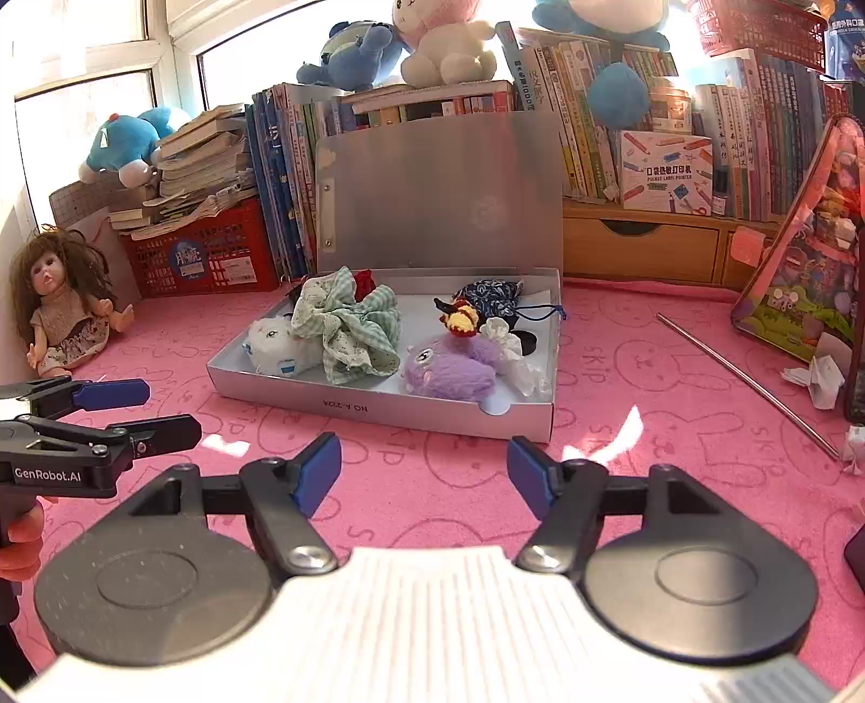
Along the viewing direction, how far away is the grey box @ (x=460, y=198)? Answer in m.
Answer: Depth: 0.444 metres.
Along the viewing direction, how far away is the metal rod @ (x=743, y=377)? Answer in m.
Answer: Depth: 0.267 metres.
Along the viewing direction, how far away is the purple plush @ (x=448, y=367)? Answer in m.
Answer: Depth: 0.276 metres.
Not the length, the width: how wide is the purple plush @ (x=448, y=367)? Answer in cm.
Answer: Just about 6.8 centimetres.
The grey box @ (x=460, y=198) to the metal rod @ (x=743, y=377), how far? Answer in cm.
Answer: roughly 35.2 centimetres
